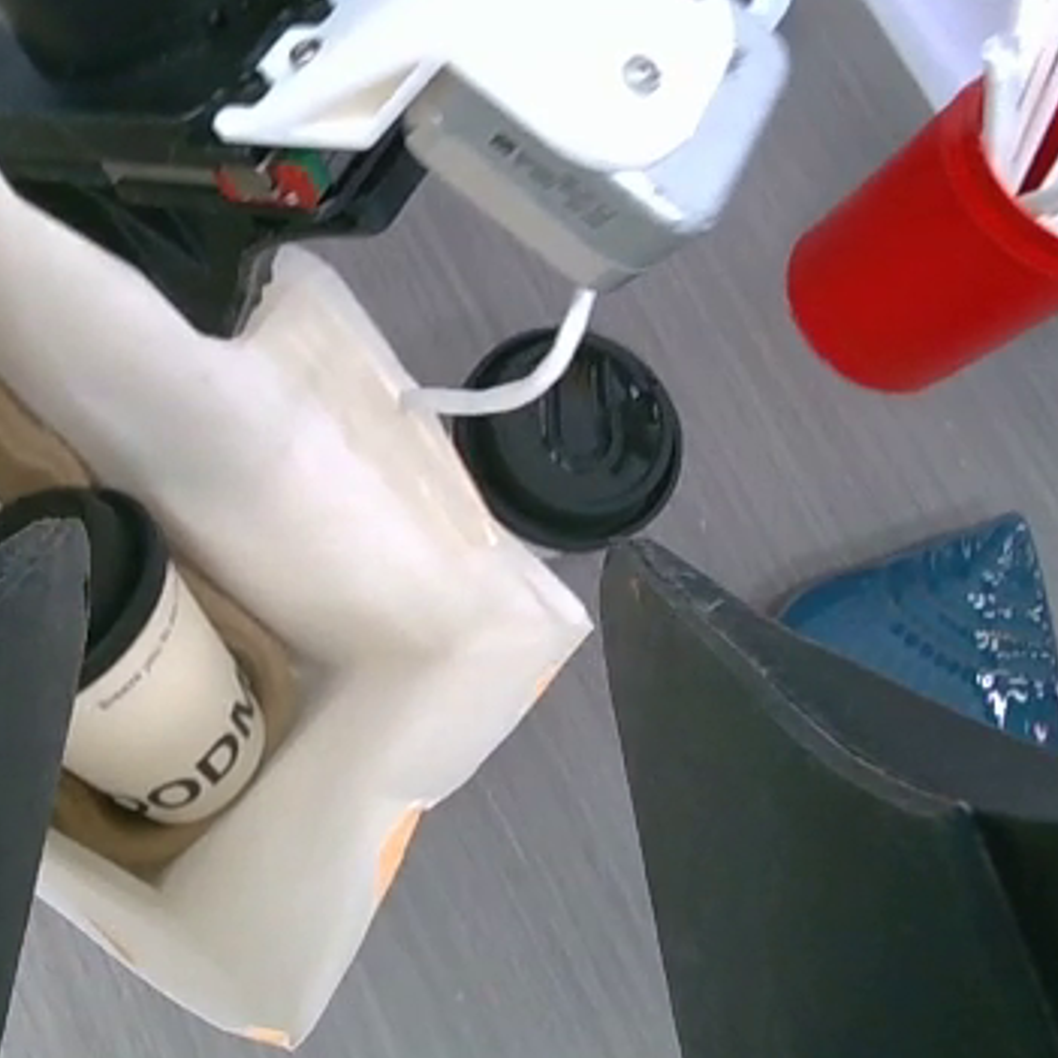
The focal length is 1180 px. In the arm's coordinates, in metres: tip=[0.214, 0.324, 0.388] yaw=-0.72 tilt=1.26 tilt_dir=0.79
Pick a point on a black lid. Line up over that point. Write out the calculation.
Black lid: at (580, 468)
Where the gripper would land: (195, 775)
Offset right in the image: about 0.132 m
Offset up in the image: about 0.109 m
Image right, in the arm's axes = (cos(yaw), sin(yaw)) = (cos(-0.72), sin(-0.72)) = (0.752, -0.659)
Image up, in the arm's axes = (-sin(yaw), cos(yaw)) = (0.659, 0.752)
Move = offset right * image right + offset up * image up = 0.132 * (0.752, -0.659) + 0.109 * (0.659, 0.752) = (0.171, -0.005) m
Target = tip + move = (0.214, 0.324) + (0.171, -0.005) = (0.385, 0.319) m
Length of the move = sqrt(0.171^2 + (-0.005)^2) = 0.171 m
Lined up before the move (within 0.02 m)? 0.171 >= 0.02, so no
